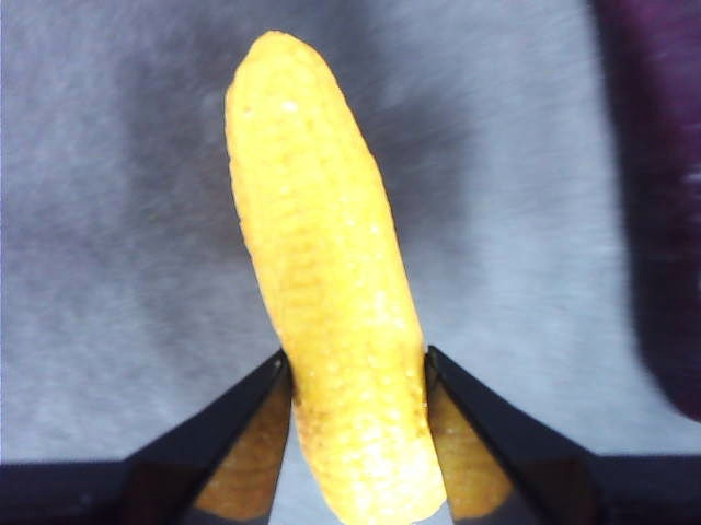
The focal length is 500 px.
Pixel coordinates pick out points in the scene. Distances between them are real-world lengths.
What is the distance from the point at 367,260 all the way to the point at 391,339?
0.063 feet

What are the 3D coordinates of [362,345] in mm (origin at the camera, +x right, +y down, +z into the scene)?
(1, 19, 114)

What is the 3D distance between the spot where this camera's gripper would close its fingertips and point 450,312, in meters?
0.053

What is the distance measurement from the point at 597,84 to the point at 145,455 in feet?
0.552

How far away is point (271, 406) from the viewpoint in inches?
4.01

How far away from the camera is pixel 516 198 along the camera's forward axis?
0.555 feet

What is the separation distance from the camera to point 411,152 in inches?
6.39

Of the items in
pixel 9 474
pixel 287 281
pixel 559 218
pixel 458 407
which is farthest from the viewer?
pixel 559 218

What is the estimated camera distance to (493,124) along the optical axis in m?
0.164

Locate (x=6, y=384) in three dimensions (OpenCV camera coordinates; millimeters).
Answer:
(-112, 38, 158)

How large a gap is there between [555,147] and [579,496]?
0.387 feet

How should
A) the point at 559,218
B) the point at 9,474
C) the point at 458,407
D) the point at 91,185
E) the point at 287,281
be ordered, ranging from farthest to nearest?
the point at 559,218
the point at 91,185
the point at 287,281
the point at 458,407
the point at 9,474

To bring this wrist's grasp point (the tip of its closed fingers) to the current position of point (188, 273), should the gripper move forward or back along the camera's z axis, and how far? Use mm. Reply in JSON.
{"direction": "forward", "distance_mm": 27}

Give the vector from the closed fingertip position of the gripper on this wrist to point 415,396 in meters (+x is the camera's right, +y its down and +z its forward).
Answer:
(0.014, 0.005, -0.015)

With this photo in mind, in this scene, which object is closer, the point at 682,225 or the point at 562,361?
the point at 682,225

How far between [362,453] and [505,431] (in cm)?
4.3

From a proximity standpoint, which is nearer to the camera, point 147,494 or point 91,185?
point 147,494

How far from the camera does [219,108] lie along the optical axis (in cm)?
15.2

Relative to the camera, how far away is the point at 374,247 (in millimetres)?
115

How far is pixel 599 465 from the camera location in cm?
9.3

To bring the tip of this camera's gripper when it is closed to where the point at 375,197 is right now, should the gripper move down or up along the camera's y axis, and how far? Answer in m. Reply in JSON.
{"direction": "up", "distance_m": 0.042}

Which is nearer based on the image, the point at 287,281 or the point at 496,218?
the point at 287,281

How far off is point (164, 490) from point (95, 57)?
0.130 m

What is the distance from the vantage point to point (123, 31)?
0.146 meters

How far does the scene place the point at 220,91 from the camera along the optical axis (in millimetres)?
152

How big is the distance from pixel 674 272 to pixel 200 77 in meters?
0.162

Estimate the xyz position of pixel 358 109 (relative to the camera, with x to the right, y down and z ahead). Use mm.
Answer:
(0, -49, 158)
